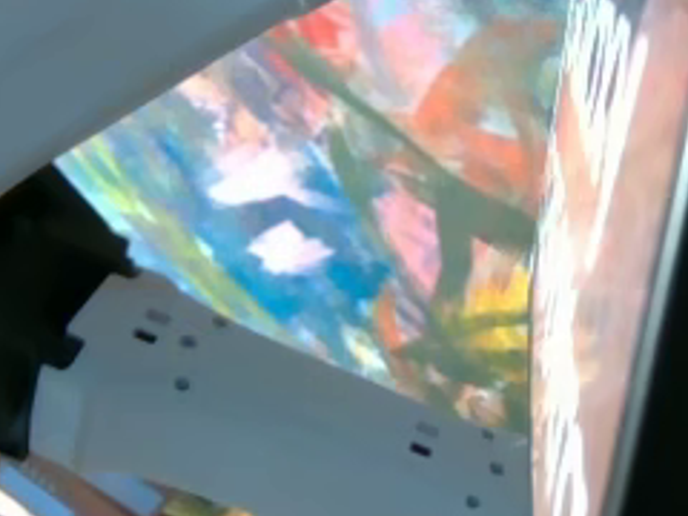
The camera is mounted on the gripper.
Question: what is distance between the surface at [75, 419] and the surface at [448, 511]
Options: 13.0 centimeters | 22.2 centimeters | 38.2 centimeters
Answer: 13.0 centimeters

Question: what is distance between the surface at [290, 233] and the surface at [15, 44]
Options: 60.6 centimeters | 34.8 centimeters | 105.6 centimeters | 20.0 centimeters
Answer: 105.6 centimeters

Question: what is distance between the surface at [422, 442] and the surface at [299, 107]
Options: 153.5 centimeters | 44.2 centimeters | 82.4 centimeters
Answer: 82.4 centimeters

Question: Looking at this photo, is the surface at [15, 44] or the surface at [422, 442] farther from where the picture was taken?
Options: the surface at [422, 442] | the surface at [15, 44]
Answer: the surface at [422, 442]

